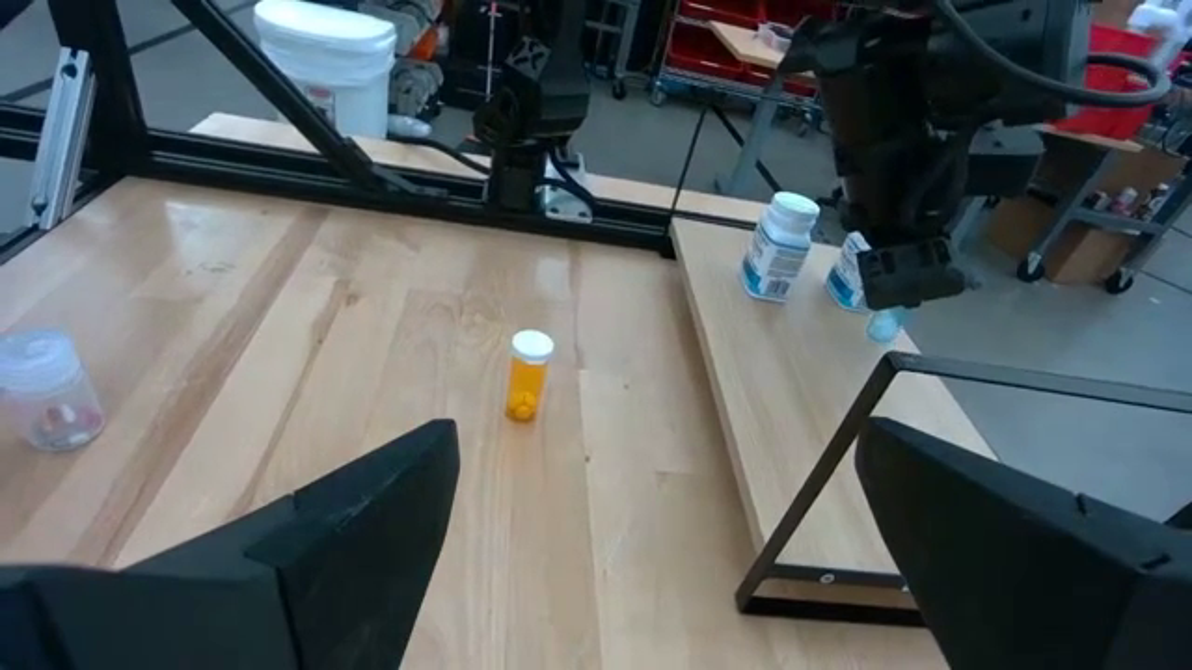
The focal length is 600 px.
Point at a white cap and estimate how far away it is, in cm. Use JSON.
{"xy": [40, 360], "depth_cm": 29.6}
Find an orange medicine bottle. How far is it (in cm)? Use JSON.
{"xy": [531, 341], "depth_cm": 38.3}
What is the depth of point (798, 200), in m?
0.49
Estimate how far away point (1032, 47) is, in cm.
28.2
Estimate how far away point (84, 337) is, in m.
0.39
